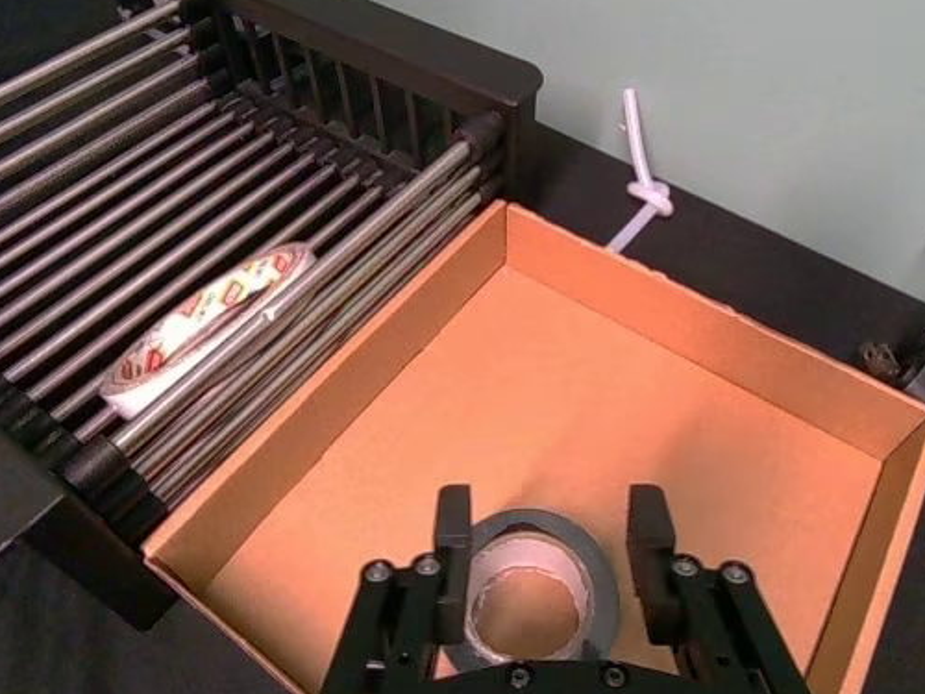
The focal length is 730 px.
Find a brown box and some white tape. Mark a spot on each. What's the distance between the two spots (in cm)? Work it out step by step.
Brown box: at (541, 371), depth ≈ 31.7 cm
White tape: at (185, 334), depth ≈ 30.5 cm
Gap in the image plane ≈ 15.0 cm
Depth gap = 31.7 - 30.5 = 1.2 cm
Straight-line distance = √(gap in the image plane² + depth gap²) = √(15.0² + 1.2²) = 15.0 cm
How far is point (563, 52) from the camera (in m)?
0.40
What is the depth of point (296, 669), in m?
0.24
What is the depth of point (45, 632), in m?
0.25
